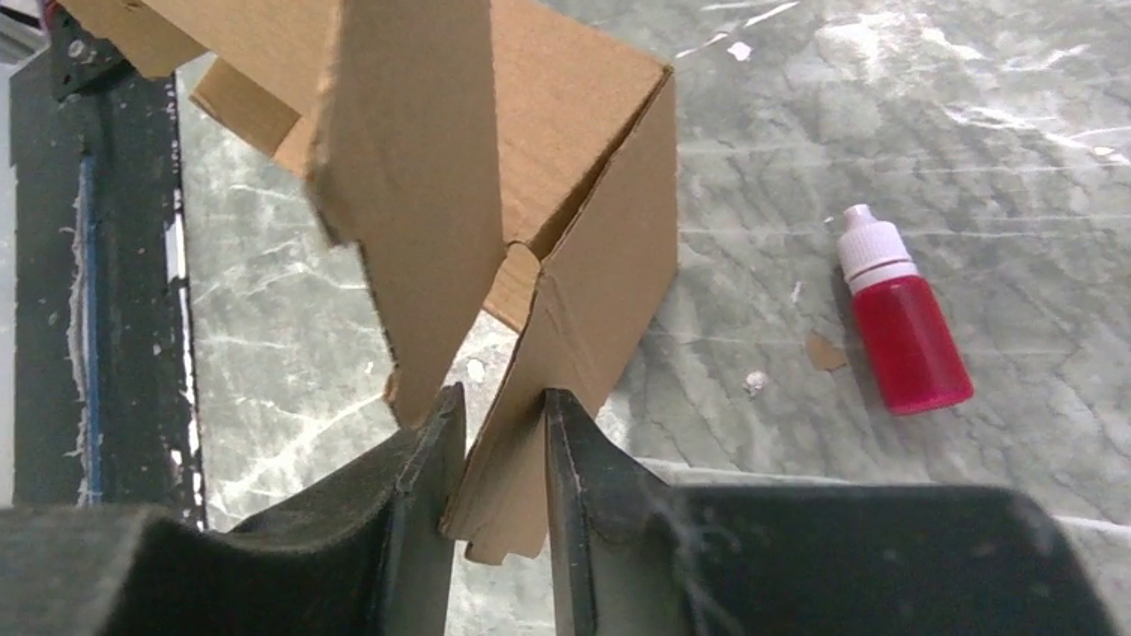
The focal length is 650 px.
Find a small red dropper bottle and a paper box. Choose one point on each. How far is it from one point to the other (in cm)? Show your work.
Small red dropper bottle: at (915, 360), depth: about 16.6 cm
Paper box: at (468, 122), depth: about 9.5 cm
Difference in the image plane: about 11.4 cm
Depth difference = 16.6 - 9.5 = 7.1 cm
Total distance = sqrt(difference in the image plane^2 + depth difference^2) = sqrt(11.4^2 + 7.1^2) = 13.4 cm
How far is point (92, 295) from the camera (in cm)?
32.2
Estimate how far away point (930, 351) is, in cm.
16.5
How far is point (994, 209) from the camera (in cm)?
18.1
